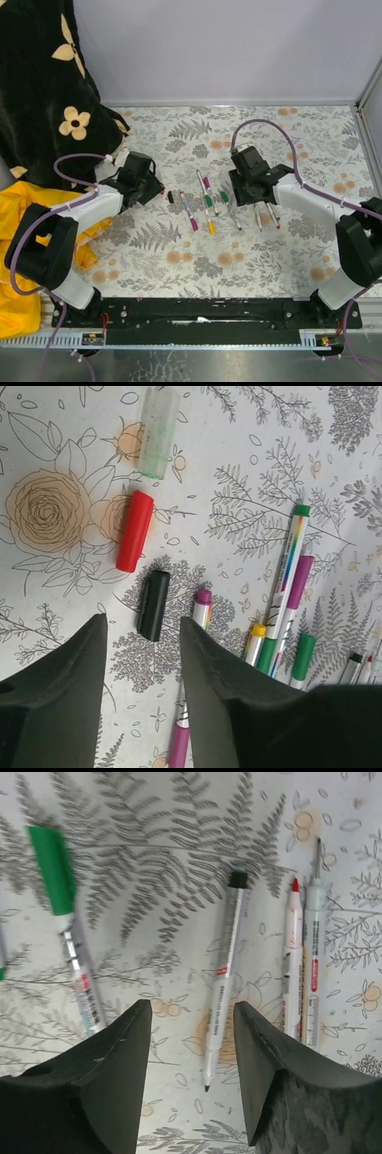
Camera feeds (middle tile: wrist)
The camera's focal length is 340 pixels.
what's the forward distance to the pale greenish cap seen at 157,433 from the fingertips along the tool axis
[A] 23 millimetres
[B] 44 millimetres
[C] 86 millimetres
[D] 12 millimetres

[C] 86 millimetres

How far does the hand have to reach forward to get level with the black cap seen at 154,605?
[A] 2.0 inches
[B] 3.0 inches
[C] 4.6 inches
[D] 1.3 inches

[D] 1.3 inches

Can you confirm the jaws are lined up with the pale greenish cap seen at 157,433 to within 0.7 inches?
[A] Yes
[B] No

[B] No

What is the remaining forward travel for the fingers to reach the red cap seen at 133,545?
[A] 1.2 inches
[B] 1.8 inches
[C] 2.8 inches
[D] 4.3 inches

[B] 1.8 inches

